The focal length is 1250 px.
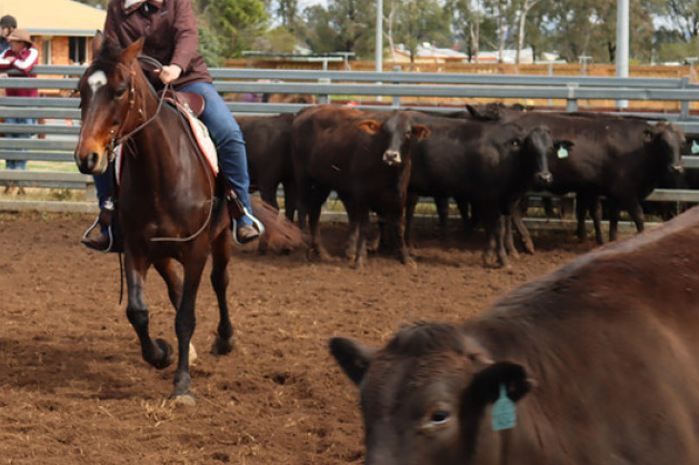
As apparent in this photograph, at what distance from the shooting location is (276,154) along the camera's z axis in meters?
14.2

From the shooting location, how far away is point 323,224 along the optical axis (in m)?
15.6

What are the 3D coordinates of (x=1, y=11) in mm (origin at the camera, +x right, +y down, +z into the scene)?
(-14855, -9457, 53052)

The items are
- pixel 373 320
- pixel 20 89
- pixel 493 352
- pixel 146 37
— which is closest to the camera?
pixel 493 352

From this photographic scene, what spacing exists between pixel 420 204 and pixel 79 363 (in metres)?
9.03

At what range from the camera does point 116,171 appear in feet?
24.8

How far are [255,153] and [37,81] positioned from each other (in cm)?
382

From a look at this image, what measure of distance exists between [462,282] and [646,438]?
8.49m

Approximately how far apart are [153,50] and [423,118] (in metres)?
6.30

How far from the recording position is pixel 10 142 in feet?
54.0

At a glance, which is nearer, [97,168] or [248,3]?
[97,168]

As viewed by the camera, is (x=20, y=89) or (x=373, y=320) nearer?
(x=373, y=320)

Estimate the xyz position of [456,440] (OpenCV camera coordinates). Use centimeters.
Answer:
(27, 53, 319)

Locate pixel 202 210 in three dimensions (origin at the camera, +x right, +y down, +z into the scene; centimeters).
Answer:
(-90, -14, 768)

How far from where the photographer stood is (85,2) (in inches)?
2754

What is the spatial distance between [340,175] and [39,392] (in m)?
6.41

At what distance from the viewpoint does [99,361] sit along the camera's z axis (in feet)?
27.1

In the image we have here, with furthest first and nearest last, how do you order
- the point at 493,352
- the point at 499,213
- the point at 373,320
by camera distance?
1. the point at 499,213
2. the point at 373,320
3. the point at 493,352

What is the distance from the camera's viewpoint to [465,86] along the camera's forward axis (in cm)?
1801

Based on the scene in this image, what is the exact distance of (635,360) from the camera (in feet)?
11.8

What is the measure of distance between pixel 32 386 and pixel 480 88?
30.9ft

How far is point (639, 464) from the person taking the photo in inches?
135

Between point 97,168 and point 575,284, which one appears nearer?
point 575,284
